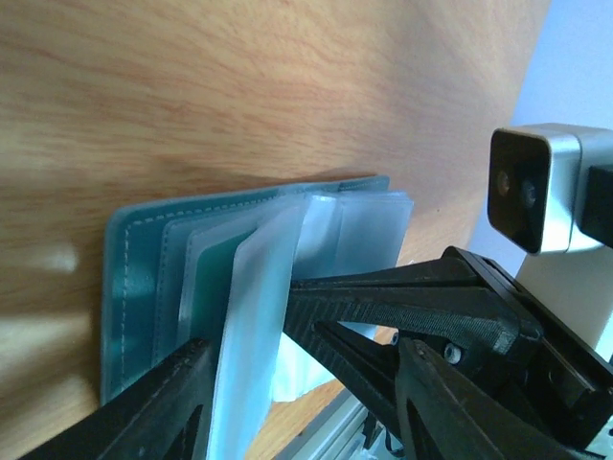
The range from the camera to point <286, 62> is 11 cm.
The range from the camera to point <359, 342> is 15 cm.
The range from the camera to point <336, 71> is 14 cm.
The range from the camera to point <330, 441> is 29 cm.
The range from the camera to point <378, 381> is 14 cm.
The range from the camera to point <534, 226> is 13 cm.
